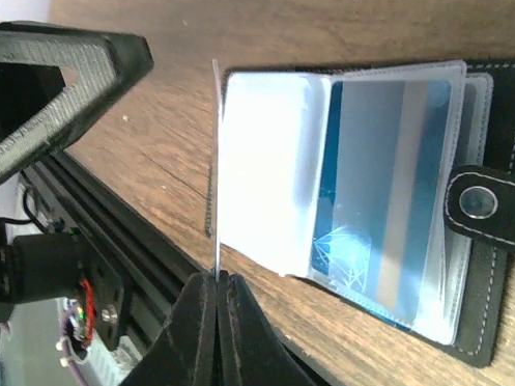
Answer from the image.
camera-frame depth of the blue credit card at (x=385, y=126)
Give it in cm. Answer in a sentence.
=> Along the camera's viewing axis, the blue credit card at (x=385, y=126) is 16 cm out.
